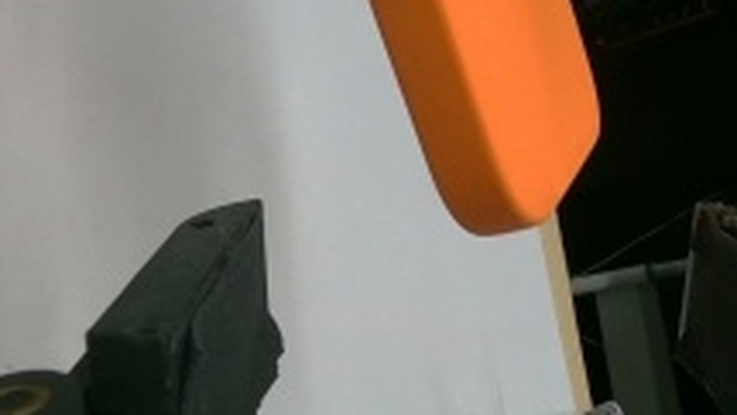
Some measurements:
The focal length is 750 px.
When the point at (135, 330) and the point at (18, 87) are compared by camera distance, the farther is the point at (18, 87).
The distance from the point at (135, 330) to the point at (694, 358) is 7.2 cm.
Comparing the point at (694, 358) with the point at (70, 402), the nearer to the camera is the point at (70, 402).
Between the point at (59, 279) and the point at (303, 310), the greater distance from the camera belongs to the point at (303, 310).
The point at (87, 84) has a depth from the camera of 22.5 cm.
